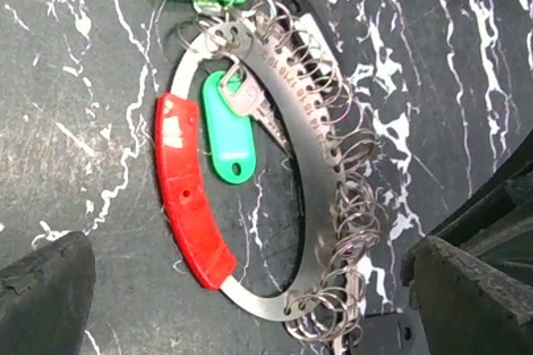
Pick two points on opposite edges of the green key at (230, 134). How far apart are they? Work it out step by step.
Real span ≈ 5.0 cm
Edge pixels: (220, 71), (238, 184)
Apparent span = √((238 − 220)² + (184 − 71)²) = 114 px
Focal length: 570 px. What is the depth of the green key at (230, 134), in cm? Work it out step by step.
Depth = focal length × real span ÷ apparent span = 570 × 5.0 ÷ 114 = 25.0 cm
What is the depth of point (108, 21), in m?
0.223
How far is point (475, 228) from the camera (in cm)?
22.7
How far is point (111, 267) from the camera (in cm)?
21.5
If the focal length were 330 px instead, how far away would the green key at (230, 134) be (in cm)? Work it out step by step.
Depth = focal length × real span ÷ apparent span = 330 × 5.0 ÷ 114 = 14.5 cm
